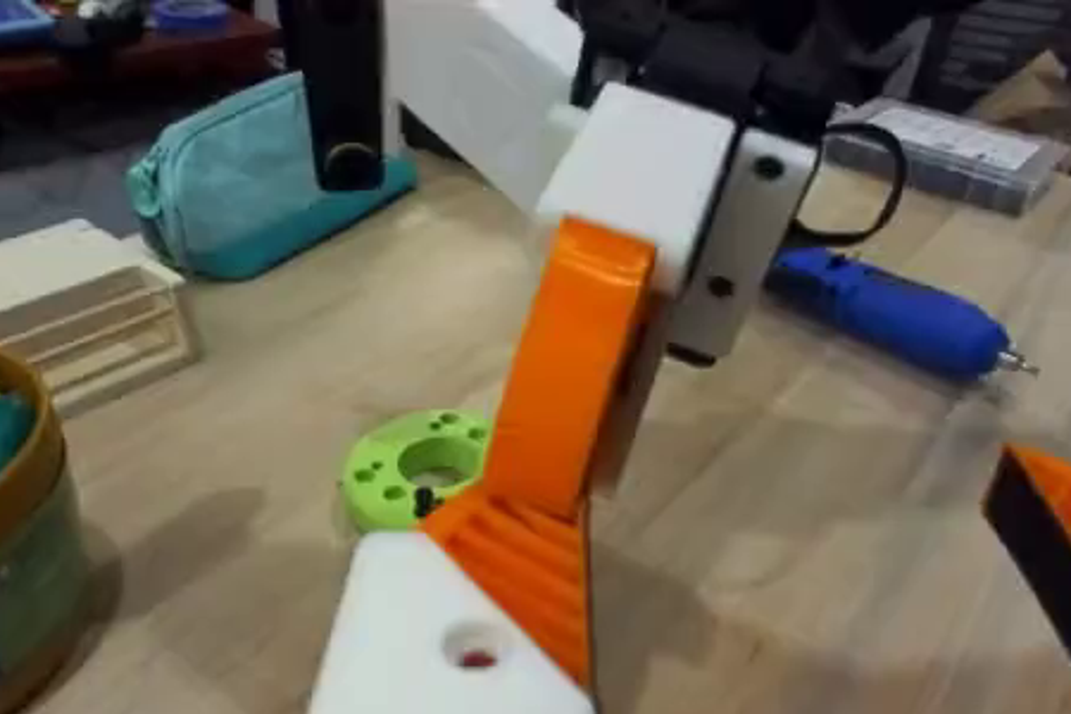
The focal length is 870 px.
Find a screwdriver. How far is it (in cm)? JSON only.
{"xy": [934, 329], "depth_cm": 52.0}
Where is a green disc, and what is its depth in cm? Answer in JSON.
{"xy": [420, 453], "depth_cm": 42.7}
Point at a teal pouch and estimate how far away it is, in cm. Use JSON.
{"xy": [234, 210], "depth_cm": 56.4}
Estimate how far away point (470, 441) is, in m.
0.427
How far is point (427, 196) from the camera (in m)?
0.706
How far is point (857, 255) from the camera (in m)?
0.675
